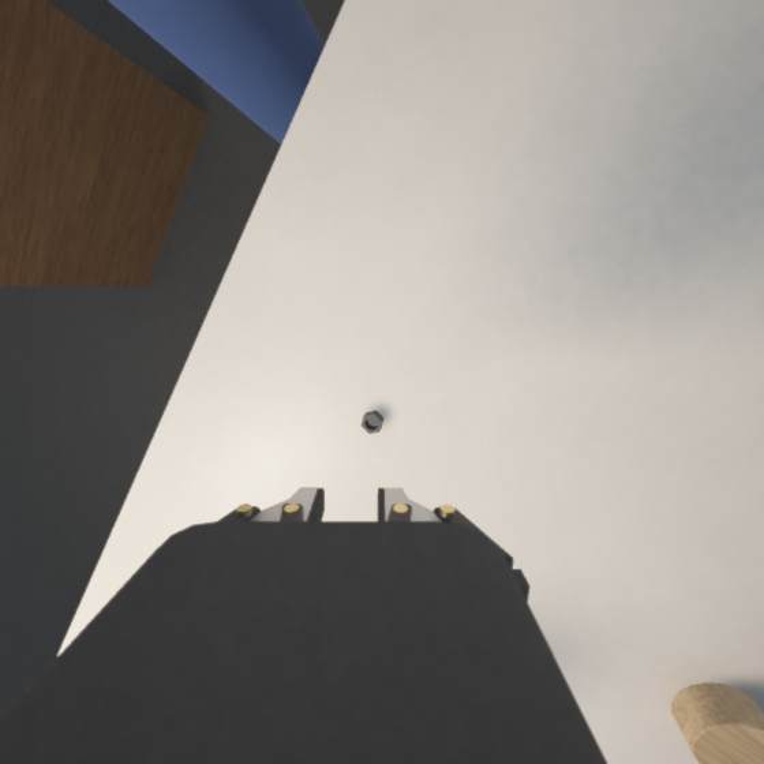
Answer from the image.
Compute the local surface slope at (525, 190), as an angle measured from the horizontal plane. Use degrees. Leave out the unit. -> 0
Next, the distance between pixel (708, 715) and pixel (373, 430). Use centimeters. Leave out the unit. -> 27.2
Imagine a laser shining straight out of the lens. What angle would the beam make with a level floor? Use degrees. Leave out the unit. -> 70
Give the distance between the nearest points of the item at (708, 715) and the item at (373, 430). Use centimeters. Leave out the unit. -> 26.8
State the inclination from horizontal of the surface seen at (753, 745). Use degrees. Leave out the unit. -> 0
